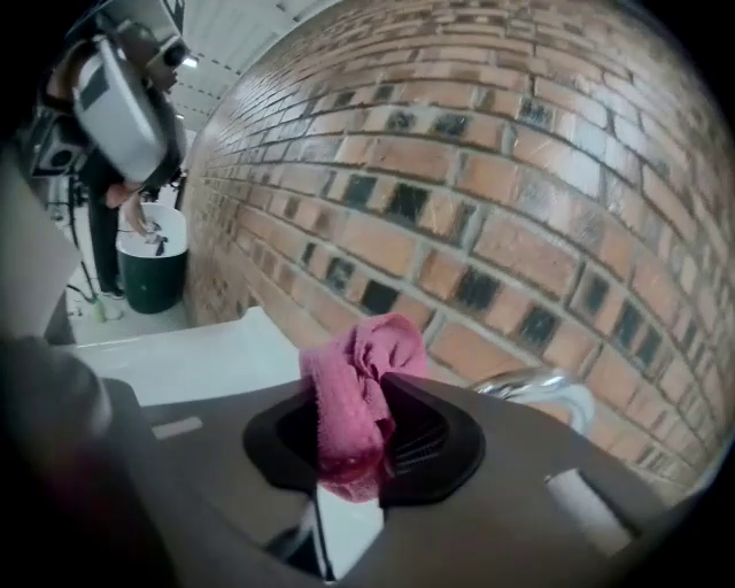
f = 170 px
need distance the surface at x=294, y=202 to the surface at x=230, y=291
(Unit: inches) 14.9in
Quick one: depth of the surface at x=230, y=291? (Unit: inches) 18.0in
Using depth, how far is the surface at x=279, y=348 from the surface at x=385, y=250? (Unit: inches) 10.1in
